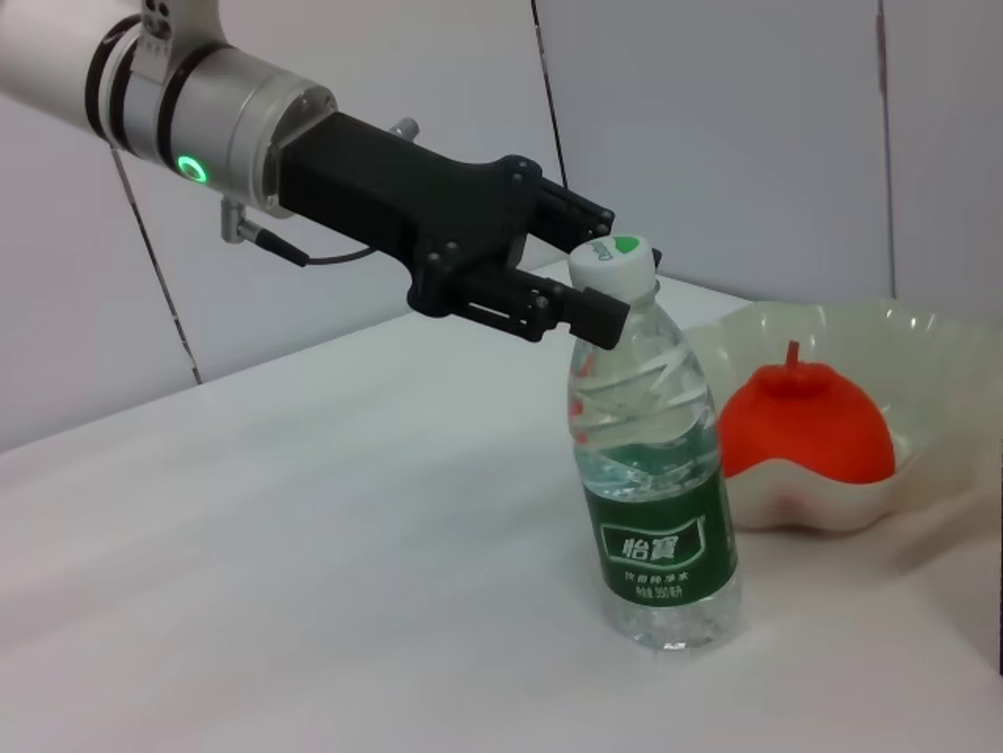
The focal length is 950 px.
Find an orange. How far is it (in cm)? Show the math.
Pixel: (806, 432)
Edges: (725, 407), (883, 415)
Apparent span = sqrt((883 - 725)^2 + (415 - 407)^2) = 158 px
True span: about 7.6 cm
Distance from the camera = focal length * true span / apparent span = 950 * 7.6 / 158 = 45.7 cm
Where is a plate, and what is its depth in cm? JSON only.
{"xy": [894, 338], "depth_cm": 56.5}
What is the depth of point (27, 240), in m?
0.77
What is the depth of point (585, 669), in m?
0.42
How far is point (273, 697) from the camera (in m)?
0.44
